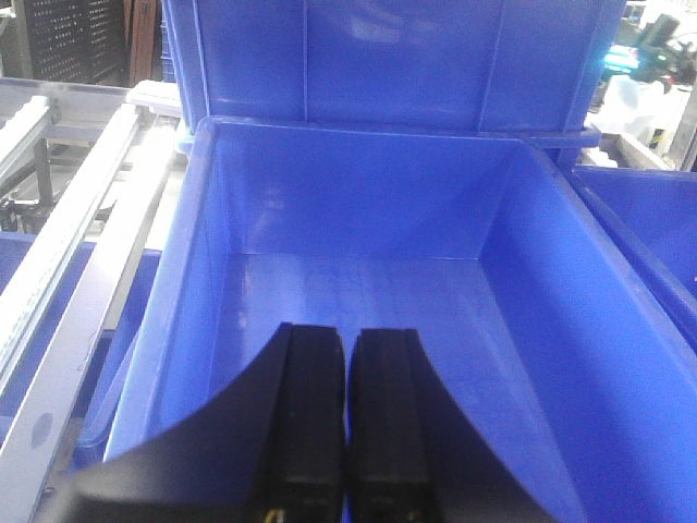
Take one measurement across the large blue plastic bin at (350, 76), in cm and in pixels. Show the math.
Actual span ~ 43.4 cm
Edge pixels: (176, 76), (599, 76)
Span in pixels = 599 - 176 = 423 px
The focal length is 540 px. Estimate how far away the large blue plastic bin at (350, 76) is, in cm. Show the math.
Depth = focal length * actual span / span in pixels = 540 * 43.4 / 423 = 55.4 cm
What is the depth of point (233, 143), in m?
0.548
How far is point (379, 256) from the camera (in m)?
0.645
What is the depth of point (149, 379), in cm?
29.5
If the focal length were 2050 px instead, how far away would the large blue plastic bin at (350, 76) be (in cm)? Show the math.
Depth = focal length * actual span / span in pixels = 2050 * 43.4 / 423 = 210.3 cm
